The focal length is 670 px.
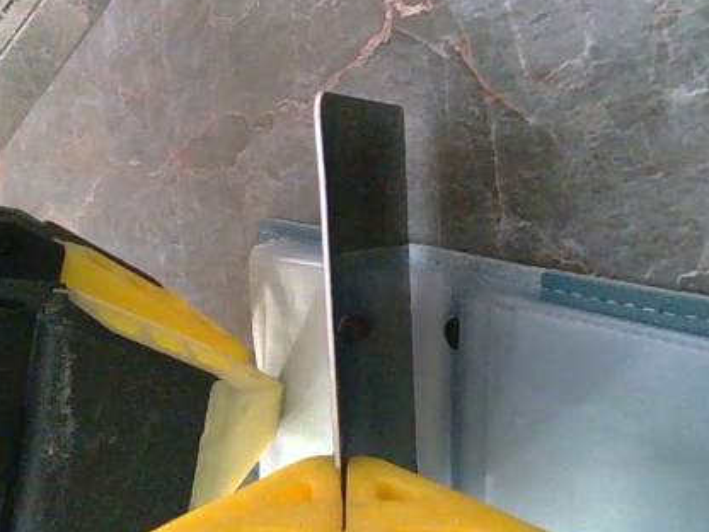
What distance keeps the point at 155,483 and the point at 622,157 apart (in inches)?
4.30

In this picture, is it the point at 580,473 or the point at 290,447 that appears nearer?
the point at 580,473

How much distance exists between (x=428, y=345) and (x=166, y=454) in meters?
0.058

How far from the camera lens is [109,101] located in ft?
0.942

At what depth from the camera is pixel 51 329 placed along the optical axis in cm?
12.0

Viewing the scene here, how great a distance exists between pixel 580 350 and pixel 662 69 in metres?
0.045

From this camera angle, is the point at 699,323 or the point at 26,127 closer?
the point at 699,323

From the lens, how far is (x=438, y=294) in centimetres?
13.7

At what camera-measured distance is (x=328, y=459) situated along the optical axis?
90 mm

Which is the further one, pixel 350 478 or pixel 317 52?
pixel 317 52

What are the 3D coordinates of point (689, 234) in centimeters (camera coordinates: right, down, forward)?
(4.9, -0.5, 9.7)

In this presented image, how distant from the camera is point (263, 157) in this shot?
0.190 meters

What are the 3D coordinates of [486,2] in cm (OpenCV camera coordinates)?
(2.4, -4.8, 12.0)

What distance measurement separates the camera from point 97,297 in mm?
170

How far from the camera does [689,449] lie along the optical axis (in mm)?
93

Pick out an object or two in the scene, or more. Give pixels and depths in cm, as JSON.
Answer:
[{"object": "dark greyish credit card", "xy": [367, 297], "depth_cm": 10.4}]

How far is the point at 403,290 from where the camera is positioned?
119 mm

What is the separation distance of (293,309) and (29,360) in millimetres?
59
